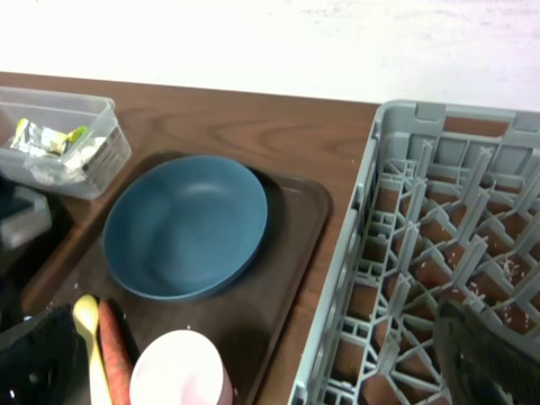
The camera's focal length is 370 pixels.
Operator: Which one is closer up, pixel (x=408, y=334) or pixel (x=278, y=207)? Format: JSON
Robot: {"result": "pixel (x=408, y=334)"}
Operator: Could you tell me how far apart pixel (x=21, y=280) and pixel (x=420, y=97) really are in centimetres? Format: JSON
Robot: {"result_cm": 60.4}
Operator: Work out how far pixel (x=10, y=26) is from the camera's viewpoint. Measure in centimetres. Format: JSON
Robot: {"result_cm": 72.0}
